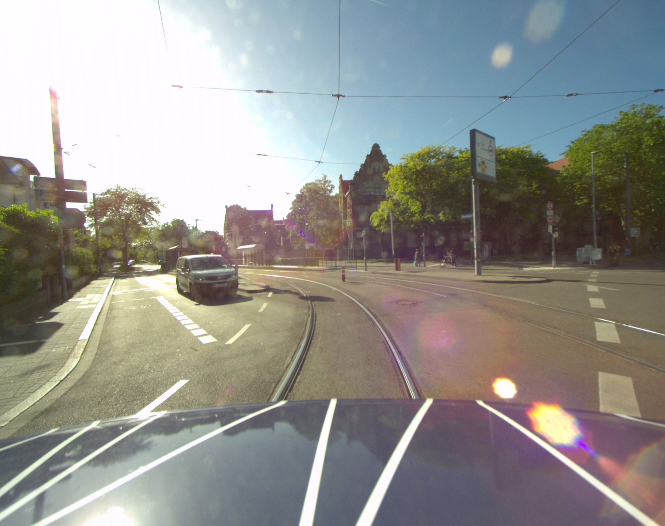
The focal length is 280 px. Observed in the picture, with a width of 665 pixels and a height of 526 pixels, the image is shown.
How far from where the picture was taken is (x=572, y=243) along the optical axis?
5452 cm

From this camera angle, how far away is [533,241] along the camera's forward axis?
48852 millimetres

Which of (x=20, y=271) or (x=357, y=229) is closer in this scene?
(x=20, y=271)

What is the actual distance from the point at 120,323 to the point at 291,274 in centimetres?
1605

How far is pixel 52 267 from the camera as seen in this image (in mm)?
12142

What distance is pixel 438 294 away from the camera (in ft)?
36.4

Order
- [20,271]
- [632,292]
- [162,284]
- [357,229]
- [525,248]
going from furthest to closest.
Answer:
[525,248] → [357,229] → [162,284] → [632,292] → [20,271]

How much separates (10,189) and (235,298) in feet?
91.1

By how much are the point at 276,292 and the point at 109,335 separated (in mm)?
6575

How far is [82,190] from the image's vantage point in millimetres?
13915

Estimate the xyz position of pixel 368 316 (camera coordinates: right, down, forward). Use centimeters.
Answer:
(101, 146, 781)

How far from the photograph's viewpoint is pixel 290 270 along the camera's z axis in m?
29.1

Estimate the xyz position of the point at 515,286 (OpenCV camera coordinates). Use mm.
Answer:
(7290, 925, 11221)

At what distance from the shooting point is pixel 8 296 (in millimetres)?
6708

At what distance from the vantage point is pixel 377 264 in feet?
121

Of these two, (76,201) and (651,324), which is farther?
(76,201)

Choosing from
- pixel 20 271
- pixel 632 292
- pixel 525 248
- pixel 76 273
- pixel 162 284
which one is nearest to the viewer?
pixel 20 271

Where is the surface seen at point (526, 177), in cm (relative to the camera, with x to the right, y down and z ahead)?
(2305, -1015, 3323)

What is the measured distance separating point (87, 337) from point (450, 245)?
177ft

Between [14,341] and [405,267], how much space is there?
27792mm

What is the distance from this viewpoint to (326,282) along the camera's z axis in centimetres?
1741

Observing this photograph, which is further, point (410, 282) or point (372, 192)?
point (372, 192)

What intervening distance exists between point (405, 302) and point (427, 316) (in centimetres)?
216
